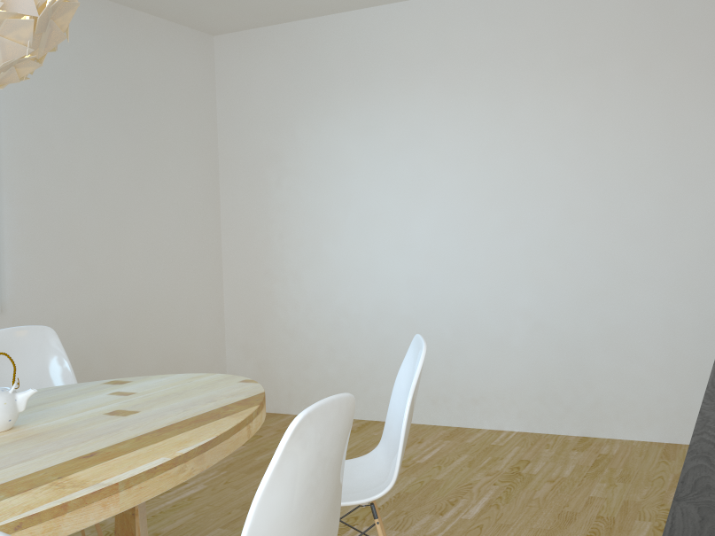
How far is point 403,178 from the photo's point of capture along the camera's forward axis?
5.00 meters

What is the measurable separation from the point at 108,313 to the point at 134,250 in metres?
0.43

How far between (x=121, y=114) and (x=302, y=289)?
1637 mm

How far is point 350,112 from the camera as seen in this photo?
5148 mm

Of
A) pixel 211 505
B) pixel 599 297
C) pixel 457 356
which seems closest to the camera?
pixel 211 505

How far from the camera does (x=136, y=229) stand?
4.91m

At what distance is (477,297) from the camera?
482 cm

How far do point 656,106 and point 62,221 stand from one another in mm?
3368

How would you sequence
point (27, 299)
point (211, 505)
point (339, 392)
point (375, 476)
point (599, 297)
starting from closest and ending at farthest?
point (375, 476), point (211, 505), point (27, 299), point (599, 297), point (339, 392)

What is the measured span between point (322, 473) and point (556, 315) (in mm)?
3284

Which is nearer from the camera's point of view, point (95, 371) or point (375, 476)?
point (375, 476)

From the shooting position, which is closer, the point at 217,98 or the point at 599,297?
the point at 599,297

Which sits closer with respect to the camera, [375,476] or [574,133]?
[375,476]

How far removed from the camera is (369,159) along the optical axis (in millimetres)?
5102

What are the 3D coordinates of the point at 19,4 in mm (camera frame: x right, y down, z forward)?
(-763, -595, 1757)

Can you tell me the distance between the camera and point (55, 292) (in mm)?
4352

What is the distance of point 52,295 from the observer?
4336mm

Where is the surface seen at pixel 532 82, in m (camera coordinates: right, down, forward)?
(1.04, -1.10, 4.58)

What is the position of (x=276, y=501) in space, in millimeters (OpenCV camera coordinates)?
(-147, 425, 1462)

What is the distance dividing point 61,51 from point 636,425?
3.86 meters

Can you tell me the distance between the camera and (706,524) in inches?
27.5

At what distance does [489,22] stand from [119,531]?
3523 mm

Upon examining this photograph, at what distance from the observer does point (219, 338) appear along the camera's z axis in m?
5.65
